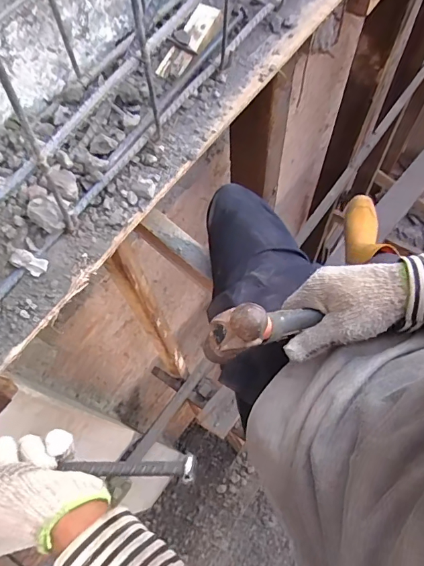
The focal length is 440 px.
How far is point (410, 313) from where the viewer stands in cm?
40.8

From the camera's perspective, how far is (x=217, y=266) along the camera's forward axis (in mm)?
646

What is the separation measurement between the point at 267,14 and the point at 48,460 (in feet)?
2.167

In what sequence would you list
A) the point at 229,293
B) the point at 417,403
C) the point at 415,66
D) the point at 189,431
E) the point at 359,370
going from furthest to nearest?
the point at 189,431
the point at 415,66
the point at 229,293
the point at 359,370
the point at 417,403

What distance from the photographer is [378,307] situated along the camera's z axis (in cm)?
40.3

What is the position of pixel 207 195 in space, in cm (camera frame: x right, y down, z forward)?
(-1.0, -23.6, 123.3)

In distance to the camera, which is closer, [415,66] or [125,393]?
[125,393]

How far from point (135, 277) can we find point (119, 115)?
37.0cm

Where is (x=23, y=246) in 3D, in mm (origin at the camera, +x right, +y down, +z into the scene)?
(-216, -40, 515)

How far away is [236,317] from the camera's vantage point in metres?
0.383

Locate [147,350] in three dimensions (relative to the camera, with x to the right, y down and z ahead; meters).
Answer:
(-0.219, 0.235, 1.487)

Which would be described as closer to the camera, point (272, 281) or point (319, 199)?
point (272, 281)

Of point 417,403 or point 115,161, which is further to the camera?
point 115,161

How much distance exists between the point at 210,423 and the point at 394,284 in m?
1.133

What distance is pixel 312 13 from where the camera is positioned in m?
0.709

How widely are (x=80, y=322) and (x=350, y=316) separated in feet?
2.472

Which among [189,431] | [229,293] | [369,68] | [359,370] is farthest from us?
[189,431]

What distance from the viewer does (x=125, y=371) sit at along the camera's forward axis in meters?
1.462

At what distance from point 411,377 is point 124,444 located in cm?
120.7

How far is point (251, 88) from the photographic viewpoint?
637 millimetres

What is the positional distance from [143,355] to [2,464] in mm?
1148

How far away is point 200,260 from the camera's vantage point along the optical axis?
0.692 m

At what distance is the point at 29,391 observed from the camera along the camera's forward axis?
745 mm
